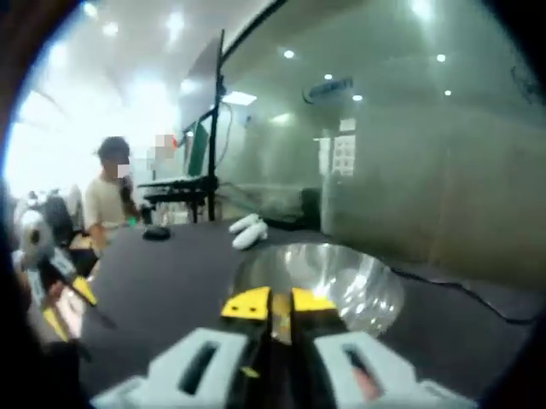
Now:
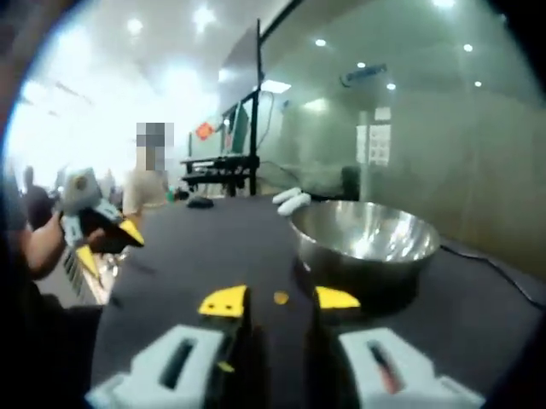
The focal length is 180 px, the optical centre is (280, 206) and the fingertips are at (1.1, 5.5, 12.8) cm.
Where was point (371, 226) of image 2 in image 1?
[327, 270]
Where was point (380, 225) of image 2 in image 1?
[337, 274]
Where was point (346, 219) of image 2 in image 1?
[298, 265]
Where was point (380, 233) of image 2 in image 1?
[337, 282]
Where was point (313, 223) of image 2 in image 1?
[262, 270]
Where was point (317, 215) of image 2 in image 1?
[266, 261]
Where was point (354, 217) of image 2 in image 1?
[307, 263]
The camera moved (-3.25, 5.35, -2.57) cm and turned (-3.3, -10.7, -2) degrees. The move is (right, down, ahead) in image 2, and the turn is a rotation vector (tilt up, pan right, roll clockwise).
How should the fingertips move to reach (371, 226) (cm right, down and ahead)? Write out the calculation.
In image 1: (327, 270)
Lens distortion: too large to triangulate
Estimated depth ≈ 26.9 cm
Right of the camera ≈ 15.1 cm
Down from the camera ≈ 3.3 cm
Offset = (right, down, depth) - fingertips = (15.1, 3.3, 26.9) - (1.1, 5.5, 12.8) = (14.0, -2.2, 14.1) cm
Between the fingers? no
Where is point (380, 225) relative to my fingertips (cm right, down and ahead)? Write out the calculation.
In image 1: (337, 274)
Lens distortion: too large to triangulate
Estimated depth ≈ 26.1 cm
Right of the camera ≈ 16.5 cm
Down from the camera ≈ 3.1 cm
Offset = (right, down, depth) - fingertips = (16.5, 3.1, 26.1) - (1.1, 5.5, 12.8) = (15.4, -2.4, 13.3) cm
Between the fingers? no
